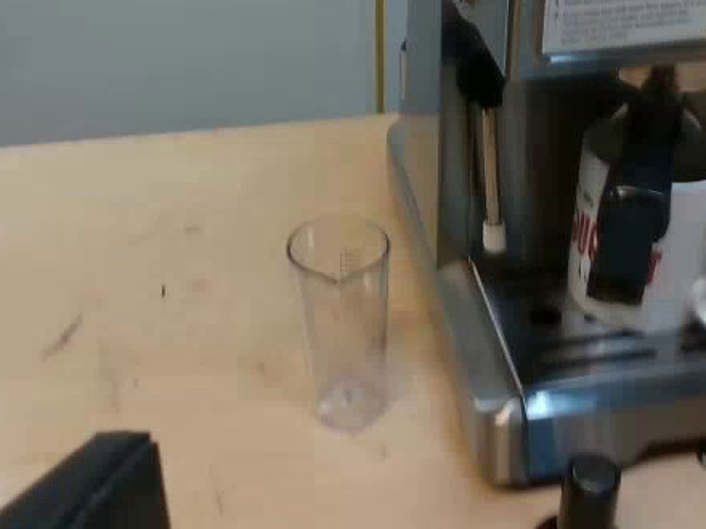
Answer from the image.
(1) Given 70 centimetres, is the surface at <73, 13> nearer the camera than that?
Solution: No
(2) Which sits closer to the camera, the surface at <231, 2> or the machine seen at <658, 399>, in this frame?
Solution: The machine seen at <658, 399>
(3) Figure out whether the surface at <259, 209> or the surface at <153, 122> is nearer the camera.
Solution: The surface at <259, 209>
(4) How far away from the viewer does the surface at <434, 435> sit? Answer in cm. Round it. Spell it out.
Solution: Fifty-three centimetres
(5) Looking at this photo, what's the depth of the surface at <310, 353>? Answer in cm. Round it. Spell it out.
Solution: Fifty-one centimetres
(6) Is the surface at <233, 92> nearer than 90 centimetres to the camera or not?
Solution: No
